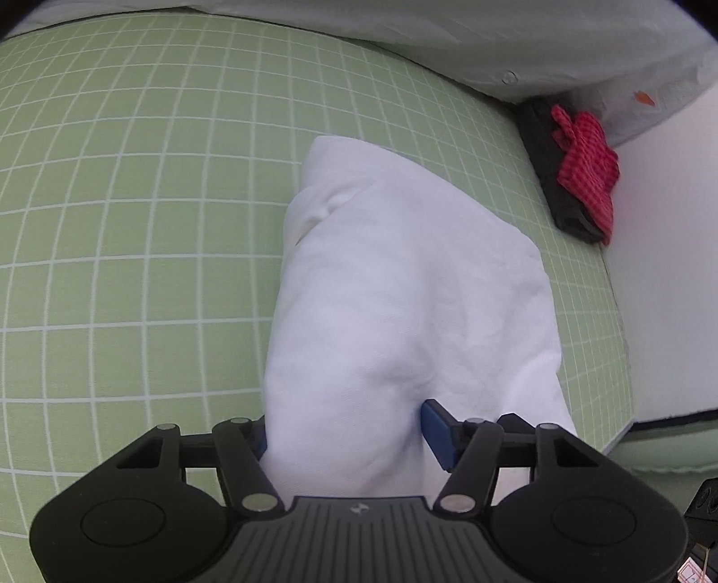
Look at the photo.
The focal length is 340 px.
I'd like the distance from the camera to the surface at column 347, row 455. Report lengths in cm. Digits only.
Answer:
11.1
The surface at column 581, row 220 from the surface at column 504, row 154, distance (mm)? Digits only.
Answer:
173
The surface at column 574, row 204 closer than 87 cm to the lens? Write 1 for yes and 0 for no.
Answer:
1
